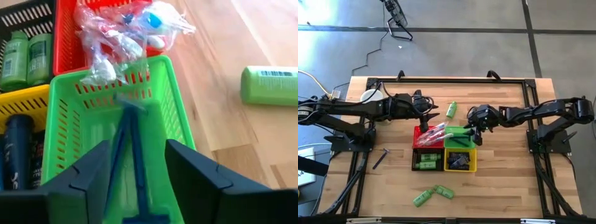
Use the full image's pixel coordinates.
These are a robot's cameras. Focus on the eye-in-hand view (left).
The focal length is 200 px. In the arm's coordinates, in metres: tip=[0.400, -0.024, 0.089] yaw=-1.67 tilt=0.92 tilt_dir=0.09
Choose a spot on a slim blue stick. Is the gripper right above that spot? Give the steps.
Slim blue stick: at (139, 163)
Going straight down, the gripper lands at: (155, 180)
Offset right in the picture ≈ -0.014 m
Offset up in the picture ≈ 0.015 m
Picture right, in the arm's axes = (cos(yaw), sin(yaw)) = (cos(-1.67), sin(-1.67)) = (-0.099, -0.995)
Picture up, in the arm's axes = (-sin(yaw), cos(yaw)) = (0.995, -0.099)
Move = offset right · picture right + offset up · picture up = -0.014 · (-0.099, -0.995) + 0.015 · (0.995, -0.099) = (0.016, 0.012) m
Goal = tip + move = (0.400, -0.024) + (0.016, 0.012) = (0.416, -0.012) m
Distance to move = √(0.016² + 0.012²) = 0.02000 m
Lined up (within 0.02 m)? 0.02000 ≥ 0.02, so no
